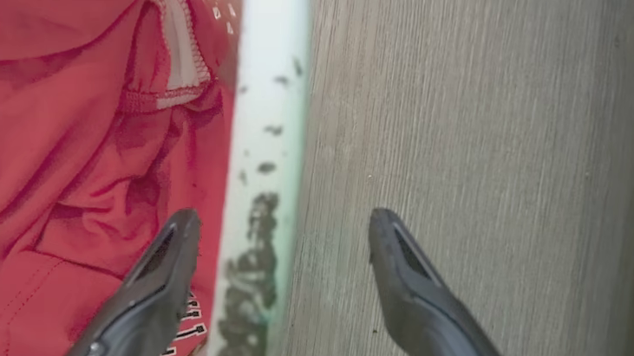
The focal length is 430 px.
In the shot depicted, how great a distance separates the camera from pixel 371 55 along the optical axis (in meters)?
0.250

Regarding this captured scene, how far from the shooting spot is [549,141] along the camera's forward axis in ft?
0.919

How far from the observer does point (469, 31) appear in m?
0.259

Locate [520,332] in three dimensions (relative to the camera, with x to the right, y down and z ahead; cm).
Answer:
(13.1, 10.0, 29.5)

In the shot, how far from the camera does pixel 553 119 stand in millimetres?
279

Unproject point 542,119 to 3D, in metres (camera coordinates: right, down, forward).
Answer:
(0.140, -0.037, 0.276)

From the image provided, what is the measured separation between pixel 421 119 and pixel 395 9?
2.61 inches

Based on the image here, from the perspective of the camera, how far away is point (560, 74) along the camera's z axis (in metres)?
0.276

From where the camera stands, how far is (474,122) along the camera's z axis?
0.874 feet

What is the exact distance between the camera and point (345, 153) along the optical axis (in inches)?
10.21

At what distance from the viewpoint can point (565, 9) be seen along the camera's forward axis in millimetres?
272

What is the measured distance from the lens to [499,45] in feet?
0.864

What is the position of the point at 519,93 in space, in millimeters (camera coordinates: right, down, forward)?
(124, -52, 270)
